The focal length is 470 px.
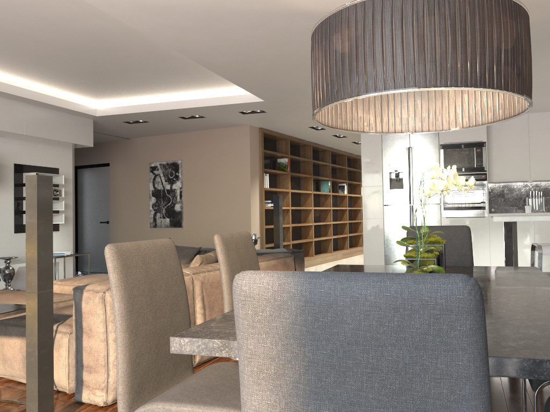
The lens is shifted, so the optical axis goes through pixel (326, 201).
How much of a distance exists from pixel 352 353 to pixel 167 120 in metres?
7.07

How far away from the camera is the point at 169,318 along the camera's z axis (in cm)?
171

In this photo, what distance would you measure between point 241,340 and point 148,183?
330 inches

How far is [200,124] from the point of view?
295 inches

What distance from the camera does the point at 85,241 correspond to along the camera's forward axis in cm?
927

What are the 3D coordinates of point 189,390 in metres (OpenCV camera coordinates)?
(-0.44, 0.61, 1.52)

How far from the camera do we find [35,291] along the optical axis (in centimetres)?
232

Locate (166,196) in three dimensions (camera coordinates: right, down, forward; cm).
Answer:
(-282, -8, 828)

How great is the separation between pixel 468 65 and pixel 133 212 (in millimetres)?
8283

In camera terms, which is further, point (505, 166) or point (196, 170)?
point (196, 170)

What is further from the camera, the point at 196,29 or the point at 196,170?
the point at 196,170

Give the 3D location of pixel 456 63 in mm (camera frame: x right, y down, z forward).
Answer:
(382, -408, 1394)

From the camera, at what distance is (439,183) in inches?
63.6

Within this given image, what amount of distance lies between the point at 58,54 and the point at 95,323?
3297 millimetres

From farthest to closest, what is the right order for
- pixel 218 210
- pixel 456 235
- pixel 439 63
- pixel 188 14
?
pixel 218 210 → pixel 188 14 → pixel 456 235 → pixel 439 63

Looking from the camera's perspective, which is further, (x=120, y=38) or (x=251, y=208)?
(x=251, y=208)

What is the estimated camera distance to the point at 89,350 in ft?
8.64

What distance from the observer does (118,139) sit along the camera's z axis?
8726mm

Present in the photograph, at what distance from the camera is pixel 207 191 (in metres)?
7.94

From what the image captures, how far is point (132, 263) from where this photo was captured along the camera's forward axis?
1588mm

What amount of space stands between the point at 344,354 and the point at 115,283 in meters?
1.08

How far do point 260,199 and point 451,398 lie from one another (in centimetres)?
727

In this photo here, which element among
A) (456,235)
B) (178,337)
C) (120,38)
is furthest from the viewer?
(120,38)
